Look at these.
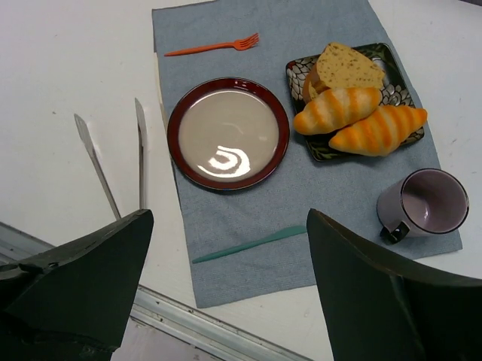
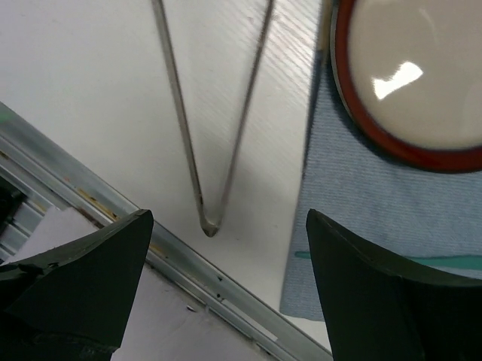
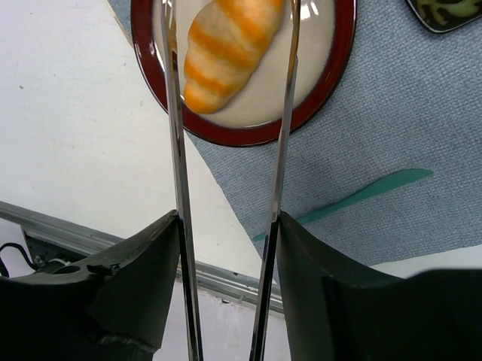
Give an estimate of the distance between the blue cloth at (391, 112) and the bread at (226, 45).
roughly 14.6 cm
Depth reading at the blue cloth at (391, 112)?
Roughly 24.3 cm from the viewpoint.
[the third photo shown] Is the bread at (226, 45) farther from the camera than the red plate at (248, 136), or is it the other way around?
The red plate sits farther back.
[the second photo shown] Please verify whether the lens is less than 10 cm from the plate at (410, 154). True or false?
False
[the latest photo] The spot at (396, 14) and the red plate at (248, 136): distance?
About 15.1 cm.
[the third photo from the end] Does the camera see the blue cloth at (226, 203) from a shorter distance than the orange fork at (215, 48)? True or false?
True
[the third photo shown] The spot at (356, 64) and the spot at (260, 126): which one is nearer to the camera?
Closer: the spot at (356, 64)
